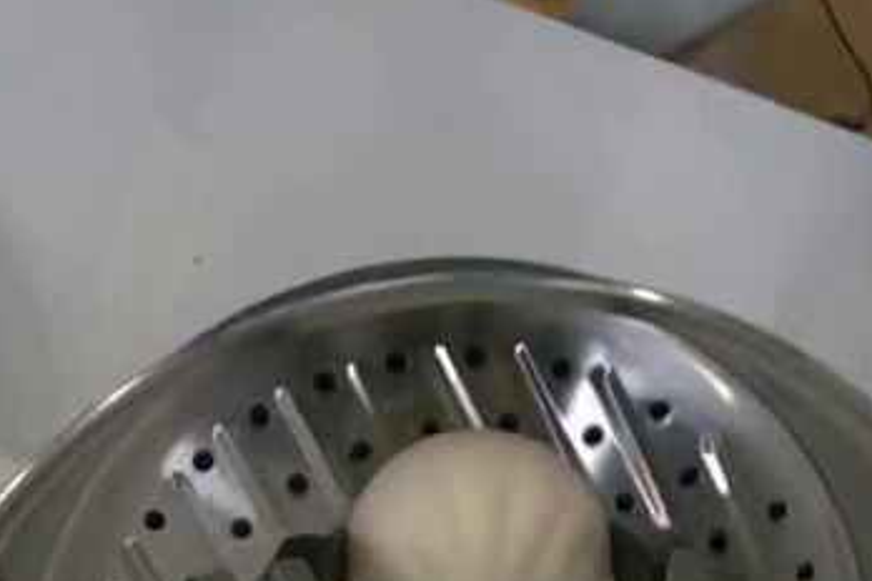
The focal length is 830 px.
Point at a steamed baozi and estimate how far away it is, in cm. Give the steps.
Pixel: (474, 527)
Edges: (349, 523), (607, 523)
Apparent span = 607 - 349 = 258 px
True span ≈ 7.4 cm
Distance = focal length × true span / apparent span = 830 × 7.4 / 258 = 23.8 cm
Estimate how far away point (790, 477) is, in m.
0.265
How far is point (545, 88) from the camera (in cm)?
39.8
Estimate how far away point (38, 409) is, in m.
0.400
